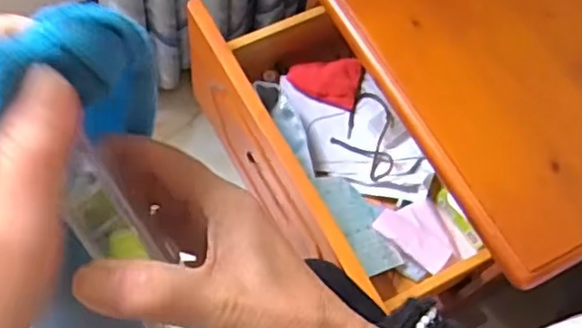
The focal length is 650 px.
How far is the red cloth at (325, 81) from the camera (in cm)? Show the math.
Edge pixels: (285, 74), (364, 74)
Physical size ≈ 10.7 cm
Size in the image = 364 − 285 = 79 px
Depth = focal length × physical size ÷ size in the image = 650 × 10.7 ÷ 79 = 88.0 cm
